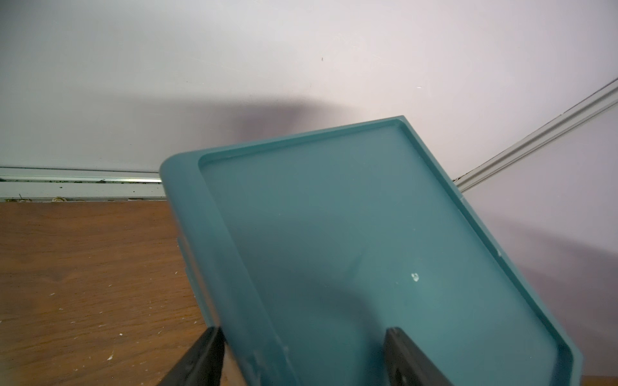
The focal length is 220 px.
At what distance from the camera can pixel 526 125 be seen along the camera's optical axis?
1.412 feet

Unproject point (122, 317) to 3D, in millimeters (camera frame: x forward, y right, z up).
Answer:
(234, -202, -115)

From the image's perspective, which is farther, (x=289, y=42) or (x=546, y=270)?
(x=546, y=270)

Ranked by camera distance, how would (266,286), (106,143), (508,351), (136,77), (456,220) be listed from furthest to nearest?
(106,143), (136,77), (456,220), (508,351), (266,286)

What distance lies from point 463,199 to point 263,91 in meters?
0.217

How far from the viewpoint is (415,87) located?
28.7 cm

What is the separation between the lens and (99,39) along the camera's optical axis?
0.558 ft

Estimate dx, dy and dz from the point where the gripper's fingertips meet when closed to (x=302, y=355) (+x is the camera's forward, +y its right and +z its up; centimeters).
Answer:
(-1.7, -0.3, -0.1)

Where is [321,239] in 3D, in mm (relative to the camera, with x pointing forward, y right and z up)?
(105, 6, -16)

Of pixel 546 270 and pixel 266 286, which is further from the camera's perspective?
pixel 546 270

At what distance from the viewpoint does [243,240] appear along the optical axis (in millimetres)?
90

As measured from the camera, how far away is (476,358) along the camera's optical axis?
11.2 cm

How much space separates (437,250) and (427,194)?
1.56 inches

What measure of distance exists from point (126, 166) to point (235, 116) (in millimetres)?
166

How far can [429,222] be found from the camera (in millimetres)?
145

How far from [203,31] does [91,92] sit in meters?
0.121

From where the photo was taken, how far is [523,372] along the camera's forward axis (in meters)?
0.121

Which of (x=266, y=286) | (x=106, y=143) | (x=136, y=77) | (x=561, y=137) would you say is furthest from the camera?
(x=561, y=137)

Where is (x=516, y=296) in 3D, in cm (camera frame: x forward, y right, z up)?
(14.9, 14.3, -5.9)

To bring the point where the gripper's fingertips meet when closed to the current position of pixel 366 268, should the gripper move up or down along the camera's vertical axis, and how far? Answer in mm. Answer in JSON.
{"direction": "up", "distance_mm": 20}

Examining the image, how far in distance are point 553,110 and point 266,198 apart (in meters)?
0.590

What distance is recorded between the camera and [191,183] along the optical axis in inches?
3.49

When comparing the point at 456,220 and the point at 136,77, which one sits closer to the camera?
the point at 456,220

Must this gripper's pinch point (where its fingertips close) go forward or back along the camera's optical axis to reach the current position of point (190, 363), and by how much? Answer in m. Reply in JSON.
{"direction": "back", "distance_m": 0.024}

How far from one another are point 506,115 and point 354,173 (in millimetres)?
434

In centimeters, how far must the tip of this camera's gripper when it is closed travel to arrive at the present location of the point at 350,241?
4.2

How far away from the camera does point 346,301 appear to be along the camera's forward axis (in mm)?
95
